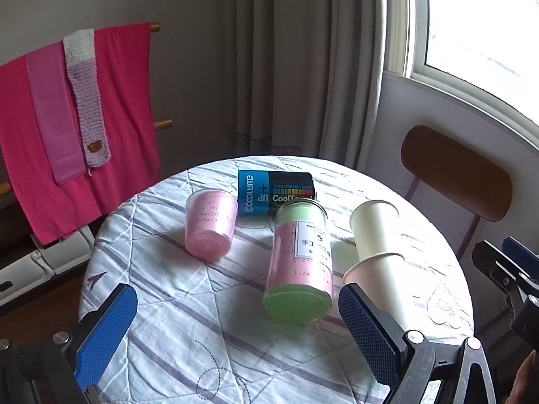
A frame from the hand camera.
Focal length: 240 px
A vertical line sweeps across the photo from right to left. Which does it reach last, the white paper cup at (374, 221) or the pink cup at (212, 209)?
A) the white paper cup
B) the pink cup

B)

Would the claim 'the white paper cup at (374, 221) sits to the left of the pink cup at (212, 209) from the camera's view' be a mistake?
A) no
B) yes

B)

